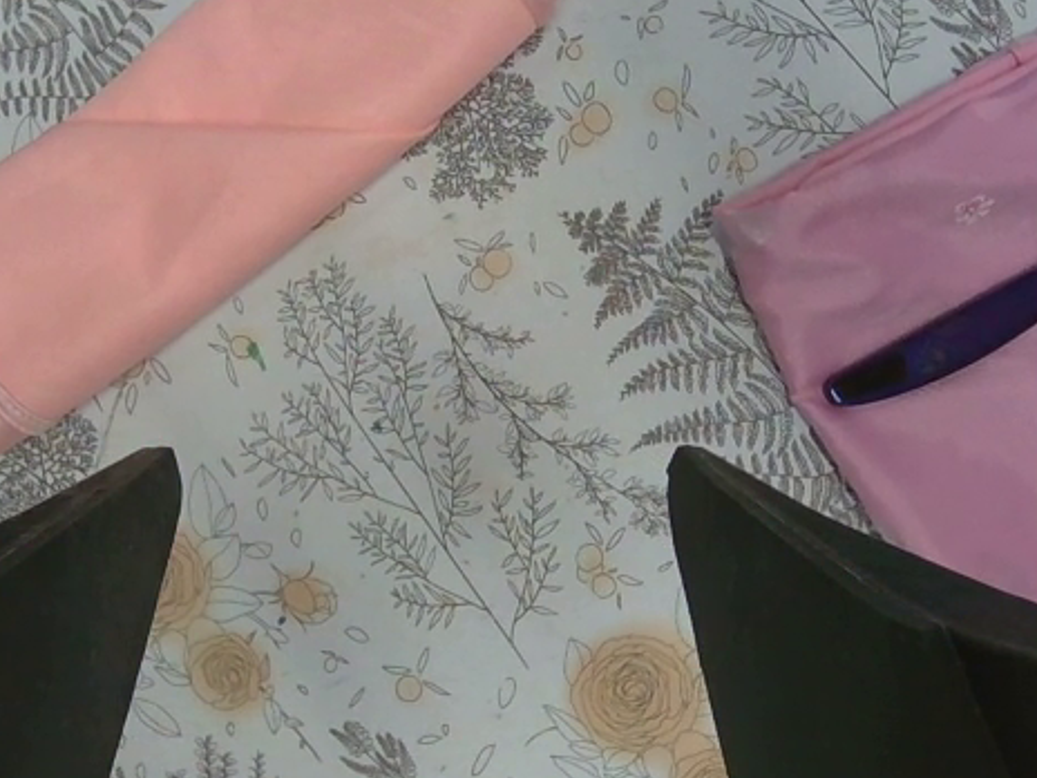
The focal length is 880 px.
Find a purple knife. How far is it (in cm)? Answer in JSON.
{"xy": [988, 323], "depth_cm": 28.3}
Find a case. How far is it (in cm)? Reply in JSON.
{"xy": [204, 146], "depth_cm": 29.1}
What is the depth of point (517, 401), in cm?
30.1
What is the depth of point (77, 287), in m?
0.289
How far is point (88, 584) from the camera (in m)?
0.111
